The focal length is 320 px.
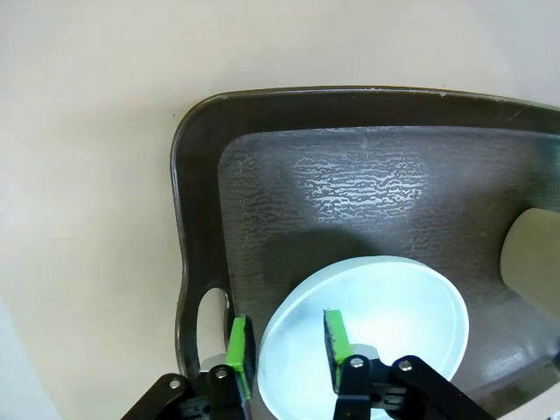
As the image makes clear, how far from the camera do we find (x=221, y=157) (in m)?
0.17

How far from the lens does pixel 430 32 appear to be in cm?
16.5

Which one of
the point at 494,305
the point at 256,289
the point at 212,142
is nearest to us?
the point at 212,142

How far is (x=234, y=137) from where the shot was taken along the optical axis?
16.6 centimetres

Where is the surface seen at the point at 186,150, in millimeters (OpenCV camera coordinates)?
(-45, -32, 149)

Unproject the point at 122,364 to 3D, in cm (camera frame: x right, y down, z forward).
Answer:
(-11.5, 10.9, 19.6)

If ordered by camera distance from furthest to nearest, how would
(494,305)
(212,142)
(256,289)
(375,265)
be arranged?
(494,305)
(256,289)
(212,142)
(375,265)

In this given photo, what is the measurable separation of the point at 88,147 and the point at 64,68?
0.186ft

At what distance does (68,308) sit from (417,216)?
244 mm

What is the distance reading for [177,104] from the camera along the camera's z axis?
16.5 cm

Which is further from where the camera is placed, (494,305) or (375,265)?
(494,305)

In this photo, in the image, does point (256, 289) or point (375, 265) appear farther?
point (256, 289)

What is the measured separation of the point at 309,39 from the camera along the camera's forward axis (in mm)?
163

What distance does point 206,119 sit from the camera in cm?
14.6

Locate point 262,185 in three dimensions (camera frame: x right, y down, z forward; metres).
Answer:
(-0.009, -0.017, 0.175)

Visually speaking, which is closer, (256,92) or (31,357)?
(256,92)

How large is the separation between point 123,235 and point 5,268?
0.12m

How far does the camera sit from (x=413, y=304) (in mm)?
151

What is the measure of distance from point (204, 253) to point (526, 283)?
0.21 m

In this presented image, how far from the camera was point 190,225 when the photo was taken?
15.7cm

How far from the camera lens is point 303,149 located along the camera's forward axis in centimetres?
17.3

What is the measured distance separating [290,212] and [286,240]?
17 millimetres

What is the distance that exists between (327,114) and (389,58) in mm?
60
